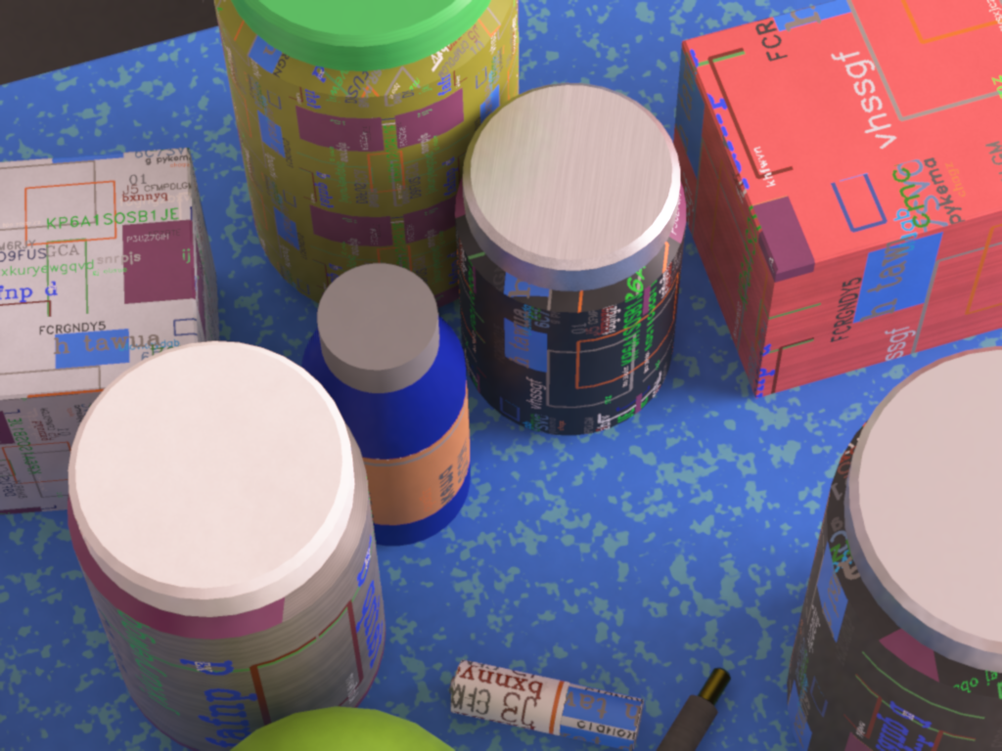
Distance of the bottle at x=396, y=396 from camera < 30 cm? no
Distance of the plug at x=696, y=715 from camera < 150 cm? yes
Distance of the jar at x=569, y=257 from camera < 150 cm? yes
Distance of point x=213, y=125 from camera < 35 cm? no
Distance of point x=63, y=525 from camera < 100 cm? yes
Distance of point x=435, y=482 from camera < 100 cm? yes
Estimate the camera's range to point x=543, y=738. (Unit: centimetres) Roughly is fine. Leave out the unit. 75
